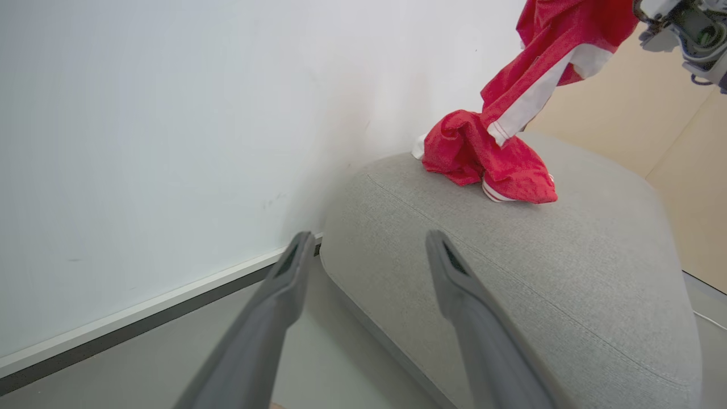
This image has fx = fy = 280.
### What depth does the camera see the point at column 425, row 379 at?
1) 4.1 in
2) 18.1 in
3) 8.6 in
2

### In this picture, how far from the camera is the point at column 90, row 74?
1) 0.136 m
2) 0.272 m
2

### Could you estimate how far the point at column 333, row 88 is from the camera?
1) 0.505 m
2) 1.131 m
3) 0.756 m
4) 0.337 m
1

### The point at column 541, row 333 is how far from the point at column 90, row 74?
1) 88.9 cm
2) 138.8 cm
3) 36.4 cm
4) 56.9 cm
4

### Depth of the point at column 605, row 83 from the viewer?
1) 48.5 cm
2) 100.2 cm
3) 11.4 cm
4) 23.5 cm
2

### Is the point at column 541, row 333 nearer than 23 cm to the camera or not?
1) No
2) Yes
1

